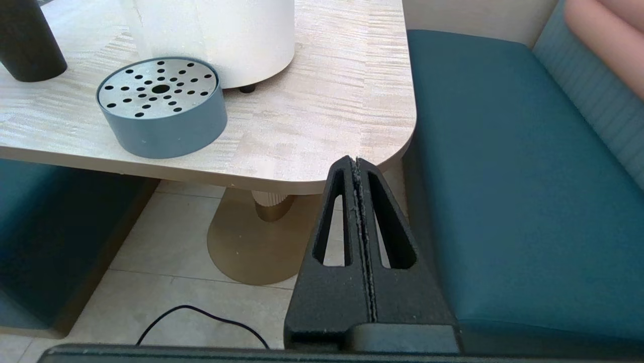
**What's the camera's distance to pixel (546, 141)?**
around 0.865 meters

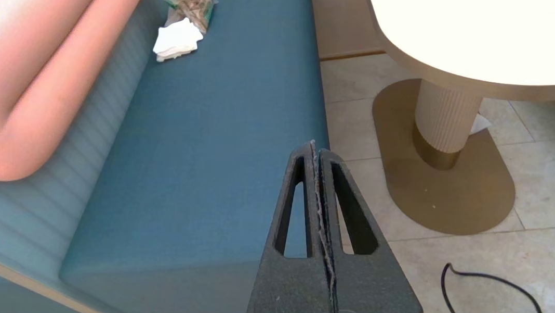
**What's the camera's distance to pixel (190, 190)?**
around 0.672 meters

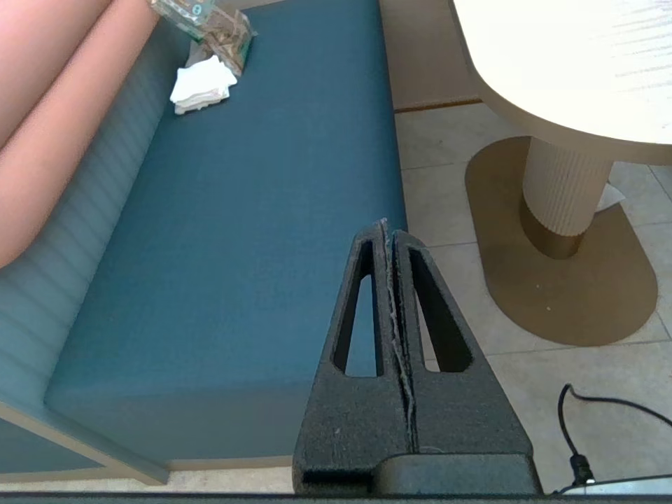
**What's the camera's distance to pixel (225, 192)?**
around 0.815 meters

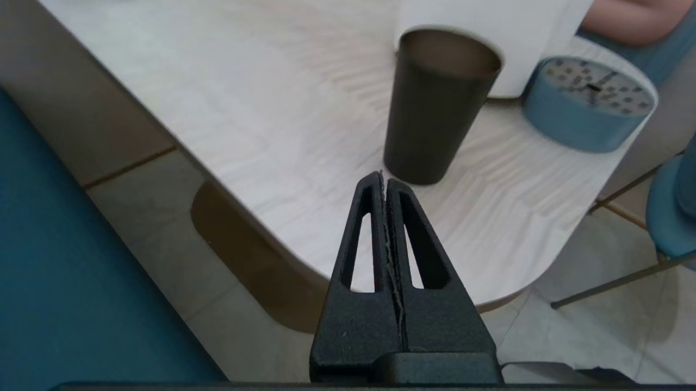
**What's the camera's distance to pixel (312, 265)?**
around 0.272 meters

